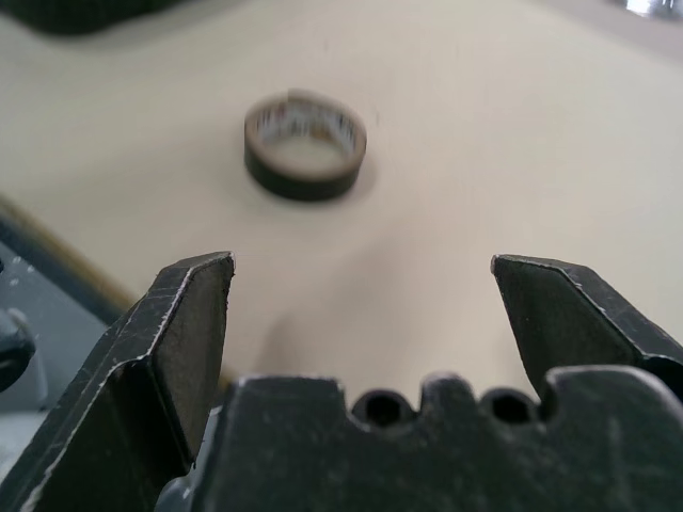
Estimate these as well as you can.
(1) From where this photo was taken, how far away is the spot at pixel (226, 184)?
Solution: ~17.5 centimeters.
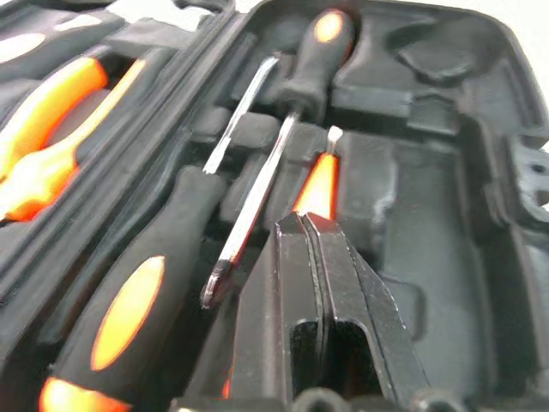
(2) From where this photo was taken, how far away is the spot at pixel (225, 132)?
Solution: ~13.6 centimeters.
